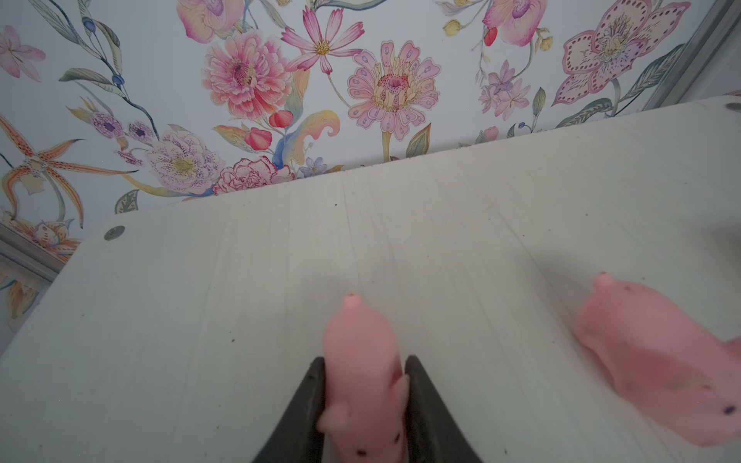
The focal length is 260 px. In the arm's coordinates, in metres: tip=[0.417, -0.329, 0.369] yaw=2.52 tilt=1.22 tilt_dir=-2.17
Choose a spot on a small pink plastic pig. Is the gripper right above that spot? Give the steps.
Small pink plastic pig: at (670, 365)
Where the gripper would land: (367, 385)
Offset right in the picture ≈ 0.093 m
Offset up in the picture ≈ -0.004 m
Picture right, in the arm's axes = (cos(yaw), sin(yaw)) = (cos(2.52), sin(2.52)) = (-0.813, 0.582)
Picture up, in the arm's axes = (-sin(yaw), cos(yaw)) = (-0.582, -0.813)
Move = offset right × picture right + offset up × picture up = 0.093 × (-0.813, 0.582) + (-0.004) × (-0.582, -0.813) = (-0.073, 0.057) m
Target = tip + move = (0.417, -0.329) + (-0.073, 0.057) = (0.344, -0.272) m
Distance to move = √((-0.073)² + 0.057²) = 0.093 m
Lined up (within 0.02 m)? 0.093 ≥ 0.02, so no
